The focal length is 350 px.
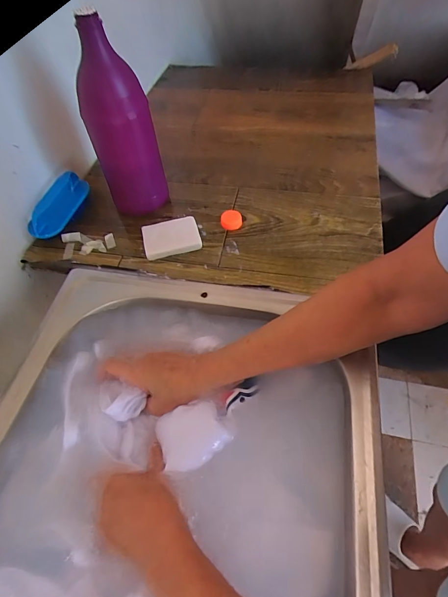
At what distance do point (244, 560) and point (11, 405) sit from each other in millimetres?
285

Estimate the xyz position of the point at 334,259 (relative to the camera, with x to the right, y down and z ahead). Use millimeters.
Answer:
(150, -53, 473)

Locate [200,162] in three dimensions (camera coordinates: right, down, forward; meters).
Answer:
(-0.043, -0.243, 0.622)

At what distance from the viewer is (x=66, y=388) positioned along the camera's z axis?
40.1 centimetres

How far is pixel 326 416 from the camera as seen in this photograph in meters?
0.369

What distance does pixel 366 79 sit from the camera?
2.627 ft

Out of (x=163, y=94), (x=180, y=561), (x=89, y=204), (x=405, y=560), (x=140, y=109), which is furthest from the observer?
(x=405, y=560)

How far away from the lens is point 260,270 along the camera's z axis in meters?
0.469

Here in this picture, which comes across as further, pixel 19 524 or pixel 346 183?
pixel 346 183

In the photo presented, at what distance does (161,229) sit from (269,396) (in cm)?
27.5

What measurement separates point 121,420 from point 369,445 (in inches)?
10.33

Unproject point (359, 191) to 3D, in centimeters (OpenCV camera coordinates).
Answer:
(21.6, -17.2, 55.7)

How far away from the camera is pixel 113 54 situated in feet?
1.295

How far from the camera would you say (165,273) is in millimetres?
471

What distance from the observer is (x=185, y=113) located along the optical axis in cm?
72.2

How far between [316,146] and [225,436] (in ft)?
1.747

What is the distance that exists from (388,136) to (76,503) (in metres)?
1.178

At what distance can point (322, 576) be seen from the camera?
30.1cm

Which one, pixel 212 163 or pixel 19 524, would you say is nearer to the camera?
pixel 19 524

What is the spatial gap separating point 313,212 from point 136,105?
28.5 cm

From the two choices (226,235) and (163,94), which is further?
(163,94)

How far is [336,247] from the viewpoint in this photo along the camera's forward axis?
0.484 metres

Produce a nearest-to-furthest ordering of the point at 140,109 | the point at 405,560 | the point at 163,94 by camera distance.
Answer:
the point at 140,109
the point at 163,94
the point at 405,560
